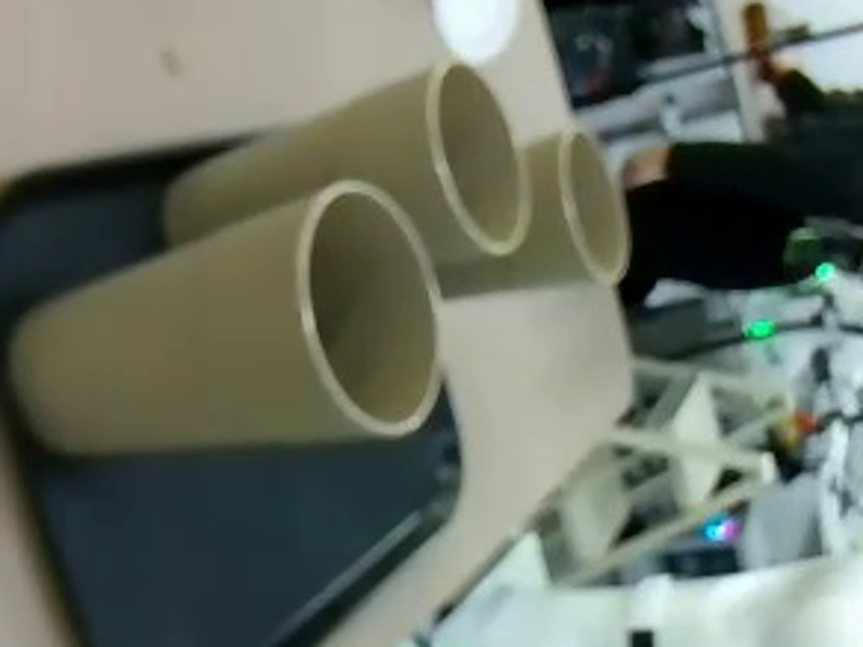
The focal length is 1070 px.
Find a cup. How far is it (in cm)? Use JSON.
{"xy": [282, 329], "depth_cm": 33.1}
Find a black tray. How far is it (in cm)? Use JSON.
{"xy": [202, 568], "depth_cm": 49.6}
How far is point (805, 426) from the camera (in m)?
2.330
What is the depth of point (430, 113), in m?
0.420
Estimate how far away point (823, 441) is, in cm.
243.9
